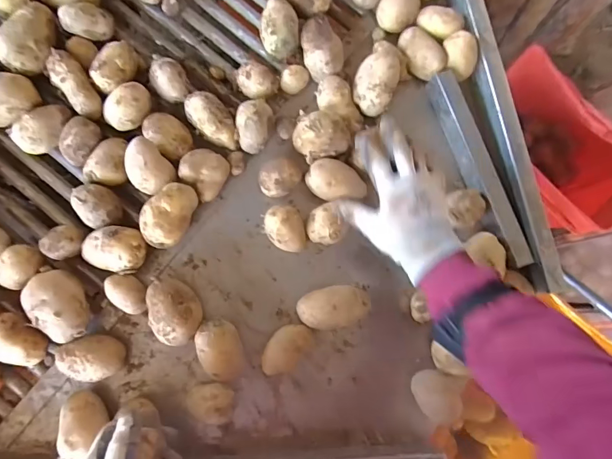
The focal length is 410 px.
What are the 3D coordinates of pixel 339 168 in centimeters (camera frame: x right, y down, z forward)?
(4.4, -8.1, 55.4)

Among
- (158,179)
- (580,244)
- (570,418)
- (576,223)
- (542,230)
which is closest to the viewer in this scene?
(570,418)

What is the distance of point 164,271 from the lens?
540mm

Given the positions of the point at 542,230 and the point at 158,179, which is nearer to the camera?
the point at 158,179

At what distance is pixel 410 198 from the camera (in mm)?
464

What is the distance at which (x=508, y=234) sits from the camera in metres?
0.579

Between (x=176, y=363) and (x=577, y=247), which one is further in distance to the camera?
(x=577, y=247)

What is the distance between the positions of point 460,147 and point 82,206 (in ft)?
1.690

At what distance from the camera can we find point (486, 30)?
0.611m

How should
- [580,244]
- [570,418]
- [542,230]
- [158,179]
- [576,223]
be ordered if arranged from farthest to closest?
1. [580,244]
2. [576,223]
3. [542,230]
4. [158,179]
5. [570,418]

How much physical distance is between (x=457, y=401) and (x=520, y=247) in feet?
0.737

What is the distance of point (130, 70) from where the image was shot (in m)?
0.554

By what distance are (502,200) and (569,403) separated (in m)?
0.331

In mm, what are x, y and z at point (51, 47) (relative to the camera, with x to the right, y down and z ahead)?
(-343, -245, 537)

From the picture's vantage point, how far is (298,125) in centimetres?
55.3

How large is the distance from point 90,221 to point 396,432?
48.2 cm

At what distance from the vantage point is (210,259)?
556mm

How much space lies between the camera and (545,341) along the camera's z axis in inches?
13.15

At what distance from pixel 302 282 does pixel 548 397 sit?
0.316 metres

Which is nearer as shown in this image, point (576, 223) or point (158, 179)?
point (158, 179)

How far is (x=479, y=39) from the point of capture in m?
0.612

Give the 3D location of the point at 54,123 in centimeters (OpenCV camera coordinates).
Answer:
(-32.7, -13.8, 51.8)

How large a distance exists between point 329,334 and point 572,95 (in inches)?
26.42
